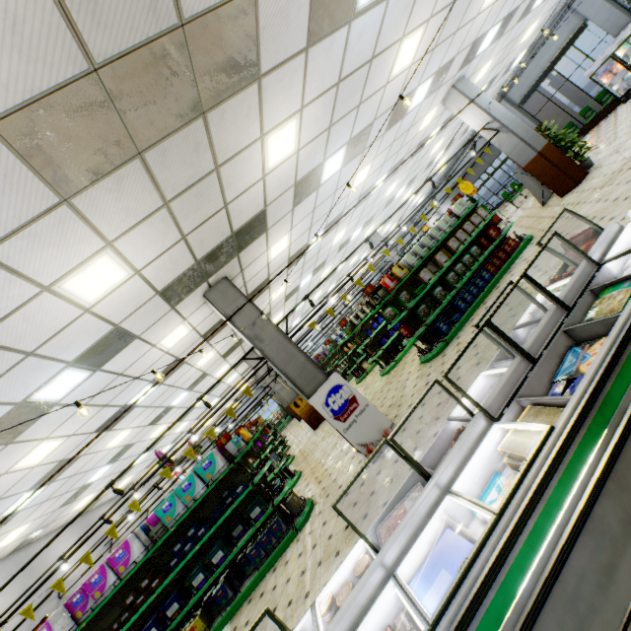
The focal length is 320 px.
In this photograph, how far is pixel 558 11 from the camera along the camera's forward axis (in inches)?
558

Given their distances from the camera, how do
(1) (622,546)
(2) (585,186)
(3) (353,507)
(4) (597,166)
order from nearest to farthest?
1. (1) (622,546)
2. (3) (353,507)
3. (2) (585,186)
4. (4) (597,166)

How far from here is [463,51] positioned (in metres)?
8.74

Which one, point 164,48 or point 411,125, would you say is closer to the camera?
point 164,48

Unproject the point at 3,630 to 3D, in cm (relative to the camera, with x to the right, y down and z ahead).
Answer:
(-831, 839, 840)

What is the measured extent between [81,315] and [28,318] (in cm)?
70

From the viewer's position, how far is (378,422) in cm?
622

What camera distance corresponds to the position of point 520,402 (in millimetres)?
2332

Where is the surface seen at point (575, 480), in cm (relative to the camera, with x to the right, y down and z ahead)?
(141, 90, 171)

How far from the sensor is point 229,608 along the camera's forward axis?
19.2ft

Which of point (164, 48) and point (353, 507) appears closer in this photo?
point (164, 48)

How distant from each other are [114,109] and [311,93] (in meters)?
3.12

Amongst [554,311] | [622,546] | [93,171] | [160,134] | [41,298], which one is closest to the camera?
[622,546]

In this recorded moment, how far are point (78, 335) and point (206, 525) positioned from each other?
4.33 meters

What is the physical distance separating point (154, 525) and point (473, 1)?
13.3 metres

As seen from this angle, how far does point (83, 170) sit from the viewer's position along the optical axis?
122 inches

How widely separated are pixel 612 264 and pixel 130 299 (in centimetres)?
619

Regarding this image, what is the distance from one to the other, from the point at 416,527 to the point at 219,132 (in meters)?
4.68

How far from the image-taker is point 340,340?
15031mm

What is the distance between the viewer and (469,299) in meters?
8.38

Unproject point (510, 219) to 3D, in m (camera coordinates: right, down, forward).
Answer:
(9.78, -4.83, 15.84)

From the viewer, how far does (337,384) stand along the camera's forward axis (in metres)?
6.52

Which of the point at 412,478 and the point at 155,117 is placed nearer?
the point at 412,478
